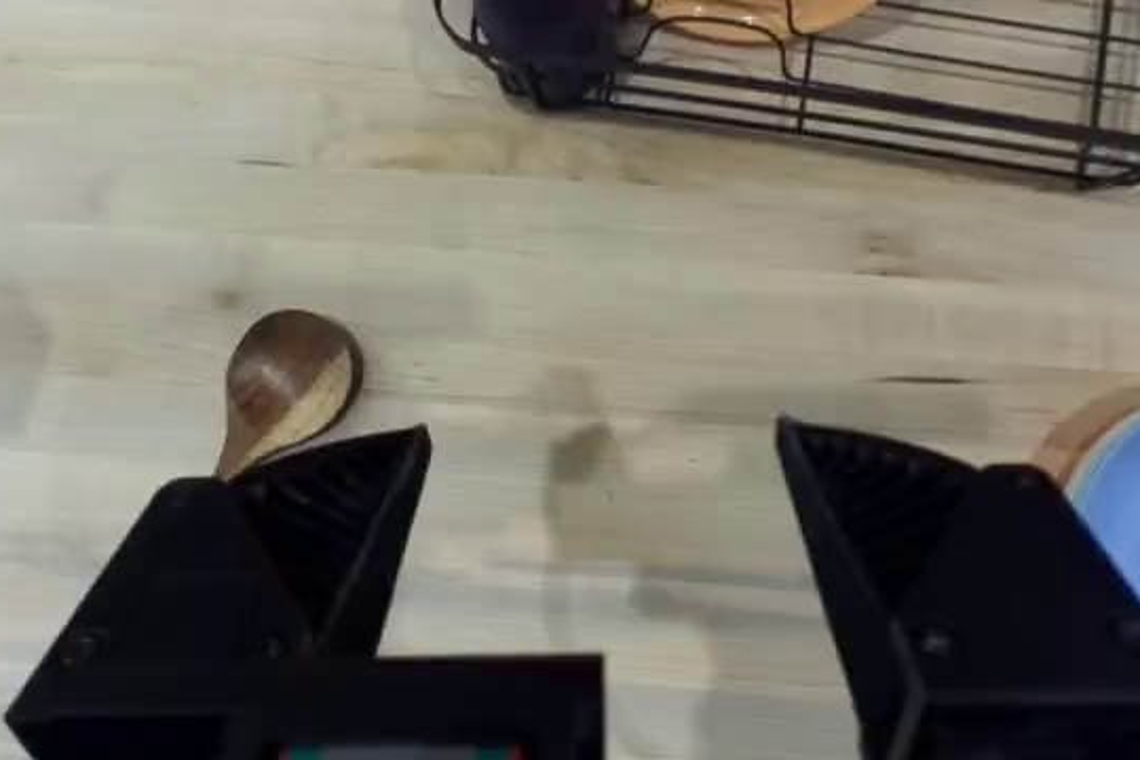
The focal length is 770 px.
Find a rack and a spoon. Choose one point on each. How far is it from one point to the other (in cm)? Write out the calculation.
Rack: at (921, 96), depth ~ 44.9 cm
Spoon: at (286, 389), depth ~ 44.0 cm
Offset in the image plane ~ 40.4 cm
Depth offset = 44.9 - 44.0 = 0.9 cm
Distance = sqrt(offset in the image plane**2 + depth offset**2) = sqrt(40.4**2 + 0.9**2) = 40.4 cm
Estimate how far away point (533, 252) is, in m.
0.449
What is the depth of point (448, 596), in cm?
43.3
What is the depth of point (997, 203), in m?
0.440
